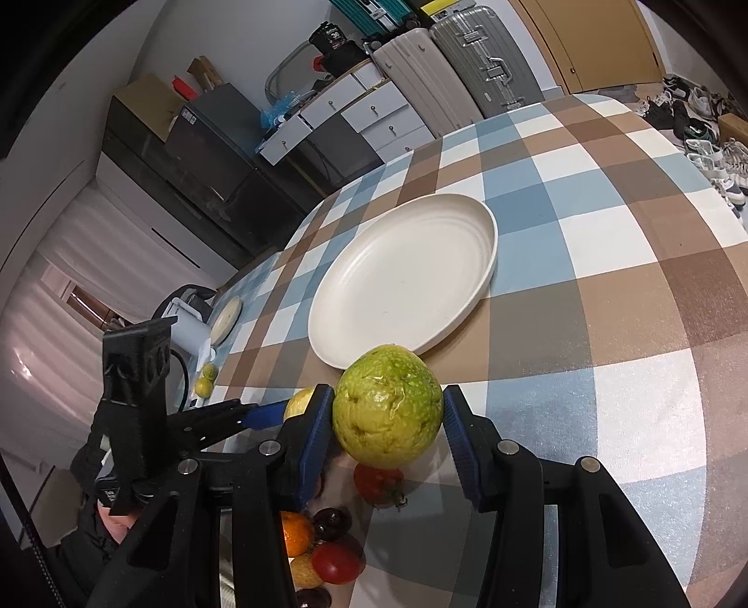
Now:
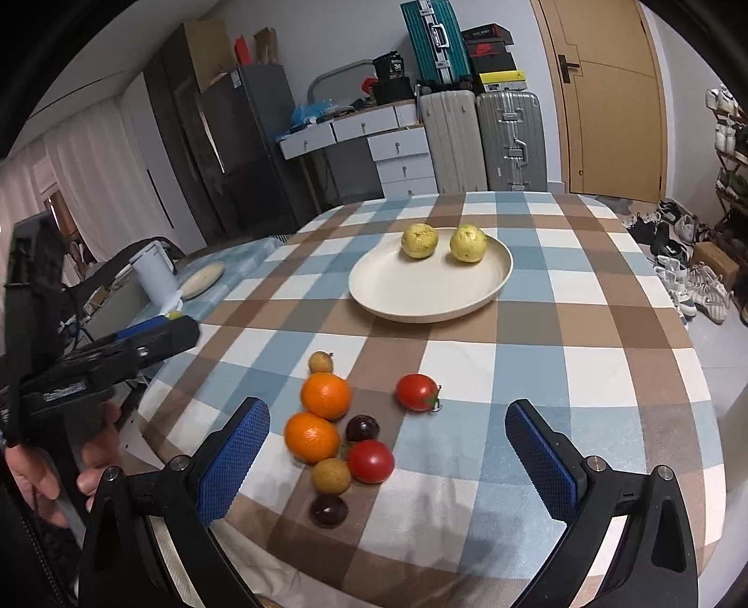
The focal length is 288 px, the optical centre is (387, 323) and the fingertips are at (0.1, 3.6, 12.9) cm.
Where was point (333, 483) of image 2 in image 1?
[303, 583]
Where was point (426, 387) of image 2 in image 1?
[381, 481]
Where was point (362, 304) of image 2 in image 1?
[320, 355]
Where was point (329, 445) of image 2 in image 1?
[296, 546]
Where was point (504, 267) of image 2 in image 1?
[490, 242]
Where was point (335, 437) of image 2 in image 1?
[307, 534]
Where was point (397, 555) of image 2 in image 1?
out of view
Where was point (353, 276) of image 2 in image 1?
[312, 312]
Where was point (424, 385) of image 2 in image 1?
[379, 478]
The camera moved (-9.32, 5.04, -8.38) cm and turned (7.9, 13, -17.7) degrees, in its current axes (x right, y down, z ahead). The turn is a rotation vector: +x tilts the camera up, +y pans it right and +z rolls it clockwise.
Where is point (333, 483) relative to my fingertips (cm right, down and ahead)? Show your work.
Match in image 1: (303, 583)
Lens distortion: too large to triangulate
Estimated depth ≈ 16.8 cm
Right of the camera ≈ -3.6 cm
Down from the camera ≈ 10.7 cm
Offset = (right, down, depth) - fingertips = (-3.6, 10.7, 16.8) - (0.1, 3.6, 12.9) = (-3.7, 7.1, 3.9) cm
Between the fingers? no
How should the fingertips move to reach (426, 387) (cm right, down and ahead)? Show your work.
Match in image 1: (381, 481)
Lens distortion: significant, but it mostly cancels in the depth
Corrected for the turn = (381, 481) rotated by (-7.9, -13, 17.7) degrees = (249, 525)
Shift in x = 249 - 426 = -177 px
Pixels from centre = 249 - 387 = -138 px
Depth = (focal length × move right - pixels from centre × move ahead) / shift = (288 × (-9.32) - (-138) × (-8.38)) / (-177) = (-2684.16 - 1156.44) / (-177) = -3840.6 / (-177) = 21.7 cm
Right of the camera ≈ 3.0 cm
Down from the camera ≈ 5.0 cm
Offset = (right, down, depth) - fingertips = (3.0, 5.0, 21.7) - (0.1, 3.6, 12.9) = (2.9, 1.4, 8.8) cm
Between the fingers? no
